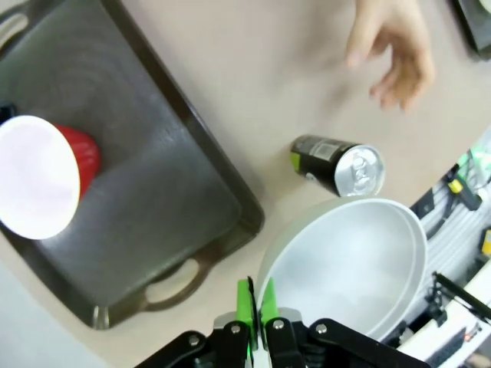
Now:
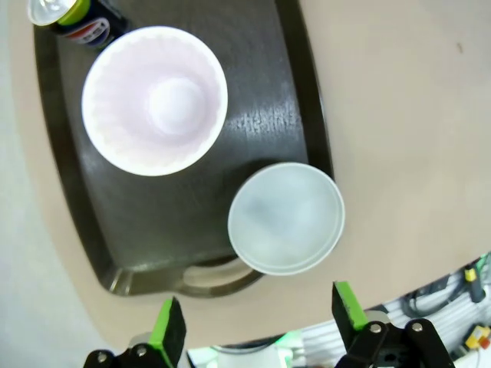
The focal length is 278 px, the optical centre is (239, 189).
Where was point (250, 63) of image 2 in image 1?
[116, 93]
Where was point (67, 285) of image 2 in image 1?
[65, 335]
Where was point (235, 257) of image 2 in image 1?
[183, 262]
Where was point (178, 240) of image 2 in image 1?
[127, 267]
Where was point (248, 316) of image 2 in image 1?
[221, 310]
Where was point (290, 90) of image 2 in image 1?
[160, 99]
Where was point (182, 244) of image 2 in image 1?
[131, 269]
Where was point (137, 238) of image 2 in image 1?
[95, 278]
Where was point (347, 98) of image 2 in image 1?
[223, 80]
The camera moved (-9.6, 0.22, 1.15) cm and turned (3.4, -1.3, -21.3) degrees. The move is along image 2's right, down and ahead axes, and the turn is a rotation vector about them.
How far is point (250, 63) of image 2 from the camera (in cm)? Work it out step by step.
Match in image 1: (116, 93)
Lens distortion: too large to triangulate
Depth ≈ 27.2 cm
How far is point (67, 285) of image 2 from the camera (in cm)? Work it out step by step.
Match in image 1: (65, 335)
Lens distortion: too large to triangulate
Depth ≈ 31.0 cm
